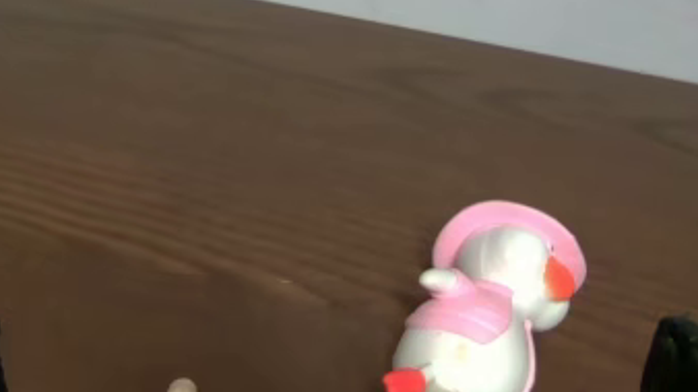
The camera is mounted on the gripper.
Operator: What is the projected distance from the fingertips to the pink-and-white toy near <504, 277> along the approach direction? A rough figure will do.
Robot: 16 centimeters
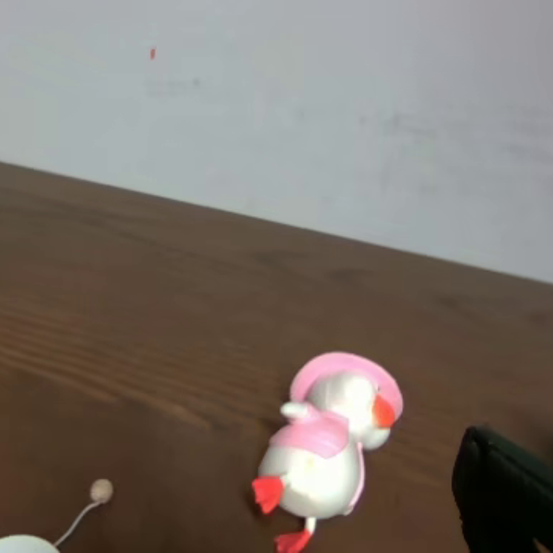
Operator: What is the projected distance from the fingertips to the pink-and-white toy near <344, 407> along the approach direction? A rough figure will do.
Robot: 16 centimeters
